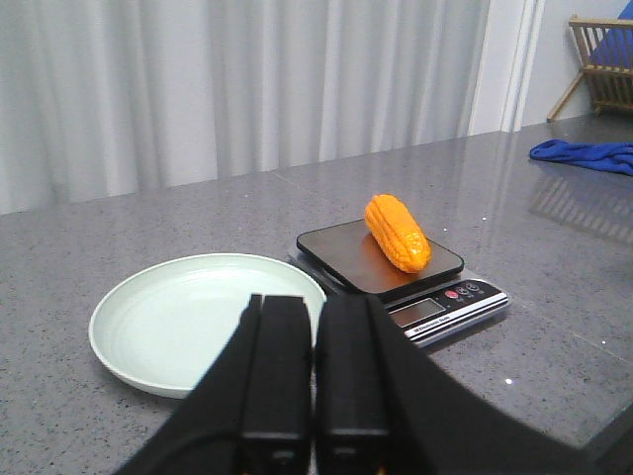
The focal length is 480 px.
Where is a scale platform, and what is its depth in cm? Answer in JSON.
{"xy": [433, 304], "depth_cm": 45.1}
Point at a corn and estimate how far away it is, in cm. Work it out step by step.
Position in the image: (401, 237)
Endpoints: (379, 245), (415, 221)
Apparent size = sqrt((415 - 379)**2 + (245 - 221)**2) = 43 px
Actual size ~ 4.3 cm
Distance from the camera = focal length * actual size / apparent size = 480 * 4.3 / 43 = 48.0 cm
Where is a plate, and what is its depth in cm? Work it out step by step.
Position in the image: (161, 327)
Endpoints: (99, 361), (305, 273)
Apparent size = sqrt((305 - 99)**2 + (361 - 273)**2) = 224 px
Actual size ~ 19.7 cm
Distance from the camera = focal length * actual size / apparent size = 480 * 19.7 / 224 = 42.2 cm
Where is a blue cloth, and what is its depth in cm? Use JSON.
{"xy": [605, 157], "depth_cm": 95.5}
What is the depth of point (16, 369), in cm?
38.4
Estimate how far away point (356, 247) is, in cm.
52.0
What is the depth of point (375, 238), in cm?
54.1
